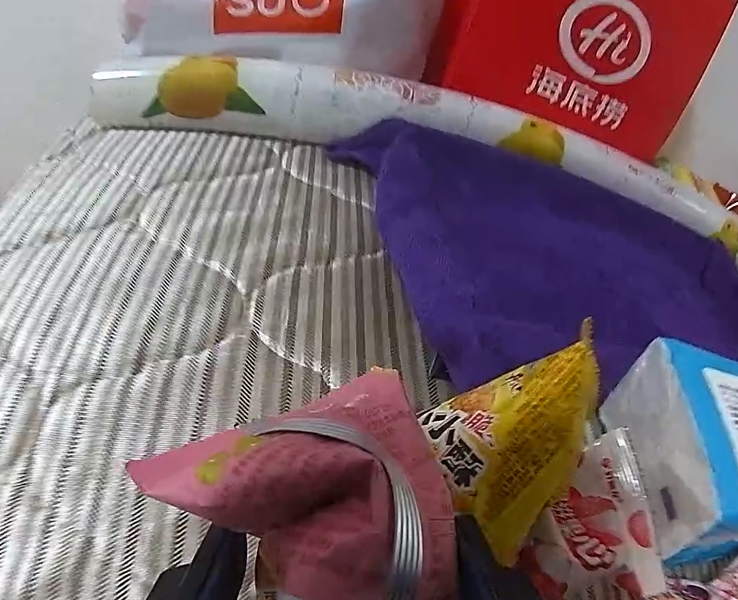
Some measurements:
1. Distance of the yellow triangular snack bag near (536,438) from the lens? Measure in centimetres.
13.4 centimetres
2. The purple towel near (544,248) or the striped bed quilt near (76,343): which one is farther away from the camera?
the purple towel
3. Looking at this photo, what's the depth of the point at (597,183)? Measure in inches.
14.6 inches
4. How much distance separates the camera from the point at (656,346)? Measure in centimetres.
19.0 centimetres
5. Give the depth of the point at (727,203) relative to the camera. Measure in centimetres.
52.8 centimetres
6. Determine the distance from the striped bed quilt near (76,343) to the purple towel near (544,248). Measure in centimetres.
29.2 centimetres
